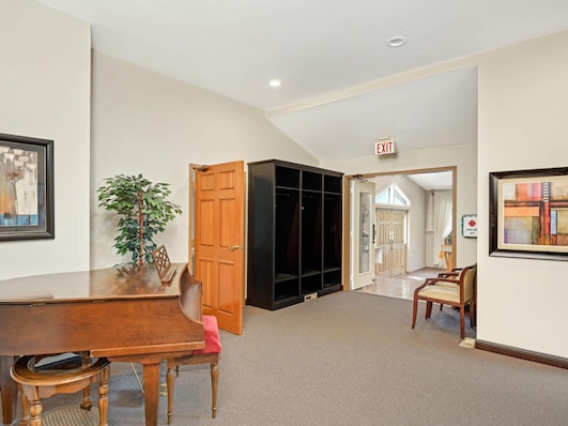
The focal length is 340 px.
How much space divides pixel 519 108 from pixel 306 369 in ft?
10.6

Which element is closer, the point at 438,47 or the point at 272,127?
the point at 438,47

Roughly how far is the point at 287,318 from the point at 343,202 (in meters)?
2.76

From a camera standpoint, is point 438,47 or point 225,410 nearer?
point 225,410

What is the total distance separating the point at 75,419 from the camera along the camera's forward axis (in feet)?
7.43

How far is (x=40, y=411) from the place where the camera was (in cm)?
180

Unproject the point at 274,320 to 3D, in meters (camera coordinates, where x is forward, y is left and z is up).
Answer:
(4.49, 0.13, -1.42)

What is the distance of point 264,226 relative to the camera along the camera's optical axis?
496 cm

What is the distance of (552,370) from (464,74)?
3106 mm

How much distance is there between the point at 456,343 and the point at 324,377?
5.73 feet

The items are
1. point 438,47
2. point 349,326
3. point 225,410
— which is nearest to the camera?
point 225,410

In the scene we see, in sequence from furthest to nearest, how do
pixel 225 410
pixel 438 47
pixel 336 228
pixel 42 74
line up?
pixel 336 228 → pixel 438 47 → pixel 42 74 → pixel 225 410

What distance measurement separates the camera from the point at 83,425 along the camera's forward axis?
7.19 feet

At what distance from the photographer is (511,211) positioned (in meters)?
3.42

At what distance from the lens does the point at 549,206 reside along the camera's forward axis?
3.21m

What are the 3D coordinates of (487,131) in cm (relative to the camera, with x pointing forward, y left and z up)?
(355, -210, 85)

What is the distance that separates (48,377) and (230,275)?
2.27 metres

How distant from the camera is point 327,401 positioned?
2.51m

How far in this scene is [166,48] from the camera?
143 inches

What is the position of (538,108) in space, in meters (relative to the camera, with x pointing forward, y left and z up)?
(3.27, -2.42, 0.99)

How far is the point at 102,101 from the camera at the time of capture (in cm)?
374

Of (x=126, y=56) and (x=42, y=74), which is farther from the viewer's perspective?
(x=126, y=56)

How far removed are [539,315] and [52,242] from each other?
4493mm
